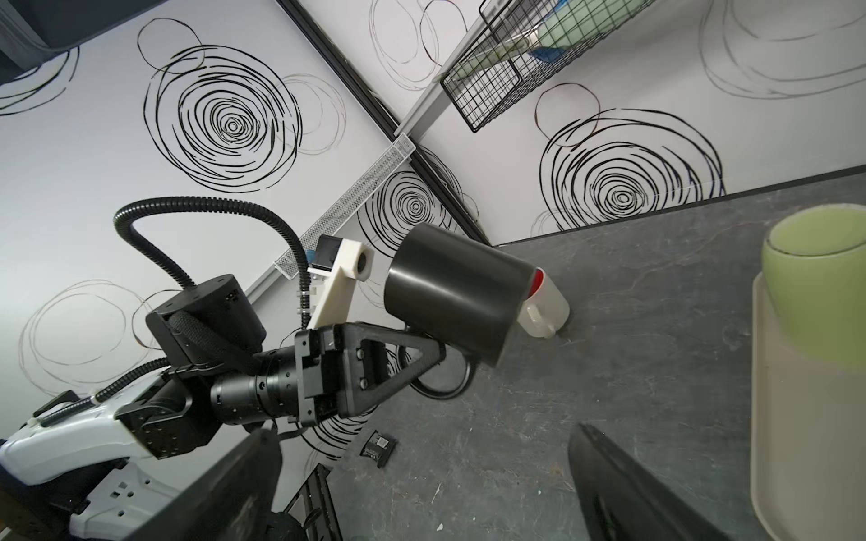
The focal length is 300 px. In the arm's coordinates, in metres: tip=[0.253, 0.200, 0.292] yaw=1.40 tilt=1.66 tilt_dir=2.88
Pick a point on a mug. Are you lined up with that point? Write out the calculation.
Mug: pixel (457, 300)
Where the gripper would land, going straight down: below the picture
Gap right in the picture ≈ 0.009 m
Gap up in the picture ≈ 0.125 m
Picture right, in the arm's axes = (cos(yaw), sin(yaw)) = (cos(1.40), sin(1.40)) = (0.170, 0.985)
Picture up, in the arm's axes = (-sin(yaw), cos(yaw)) = (-0.985, 0.170)
Move = gap right · picture right + gap up · picture up = 0.009 · (0.170, 0.985) + 0.125 · (-0.985, 0.170) = (-0.122, 0.030) m
Target = tip + move = (0.253, 0.200) + (-0.122, 0.030) = (0.131, 0.230) m
Distance to move = √((-0.122)² + 0.030²) = 0.126 m
Lined up (within 0.02 m)? 0.126 ≥ 0.02, so no
